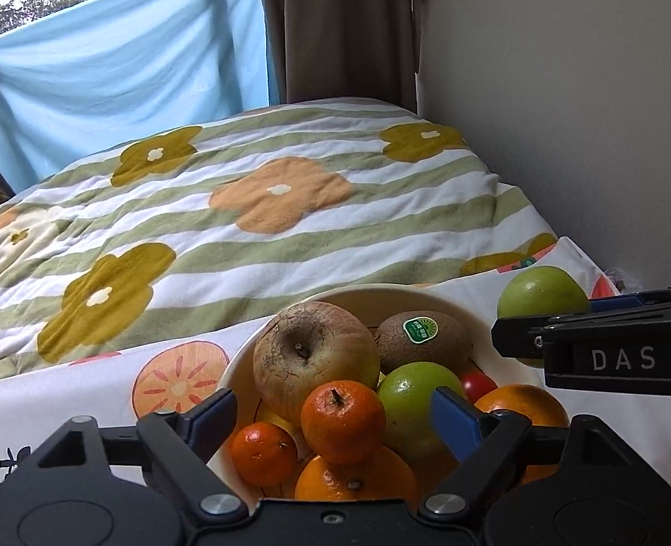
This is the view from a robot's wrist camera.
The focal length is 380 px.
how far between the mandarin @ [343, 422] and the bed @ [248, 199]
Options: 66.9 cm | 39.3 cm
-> 66.9 cm
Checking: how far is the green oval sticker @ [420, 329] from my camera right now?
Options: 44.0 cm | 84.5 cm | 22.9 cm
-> 22.9 cm
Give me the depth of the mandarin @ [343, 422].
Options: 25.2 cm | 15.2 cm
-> 15.2 cm
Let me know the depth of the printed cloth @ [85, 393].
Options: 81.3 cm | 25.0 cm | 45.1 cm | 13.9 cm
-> 25.0 cm
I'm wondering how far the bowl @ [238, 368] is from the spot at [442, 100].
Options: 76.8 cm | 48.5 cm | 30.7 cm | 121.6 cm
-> 121.6 cm
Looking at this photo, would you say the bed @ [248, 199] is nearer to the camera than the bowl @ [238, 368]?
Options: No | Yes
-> No
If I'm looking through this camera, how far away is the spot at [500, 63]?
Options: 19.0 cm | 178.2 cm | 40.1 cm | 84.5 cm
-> 84.5 cm
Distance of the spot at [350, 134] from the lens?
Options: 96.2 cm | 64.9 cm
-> 96.2 cm
